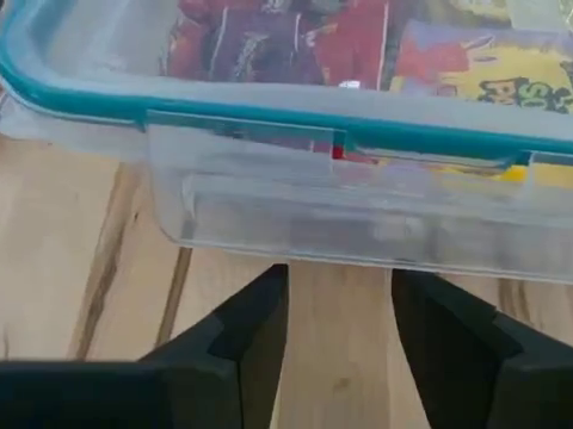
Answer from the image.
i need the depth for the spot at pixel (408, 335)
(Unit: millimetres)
about 91 mm

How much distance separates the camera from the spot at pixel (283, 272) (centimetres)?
about 9.6 cm

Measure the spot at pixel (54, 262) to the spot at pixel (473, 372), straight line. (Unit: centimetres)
about 18.0 cm

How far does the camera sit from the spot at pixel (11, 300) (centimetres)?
about 17.5 cm

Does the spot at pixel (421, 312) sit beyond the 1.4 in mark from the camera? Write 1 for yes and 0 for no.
1

